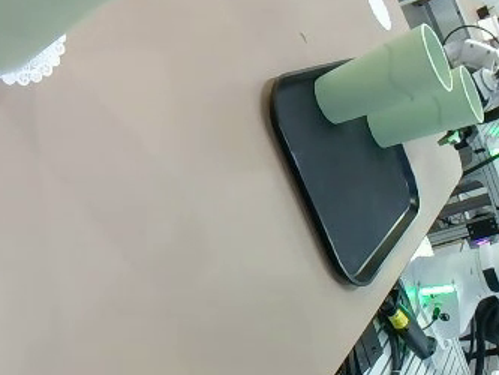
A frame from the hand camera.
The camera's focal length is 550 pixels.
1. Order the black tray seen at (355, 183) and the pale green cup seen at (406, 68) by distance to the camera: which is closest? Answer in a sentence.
Of the black tray seen at (355, 183) and the pale green cup seen at (406, 68), the one in front from the camera's view is the pale green cup.
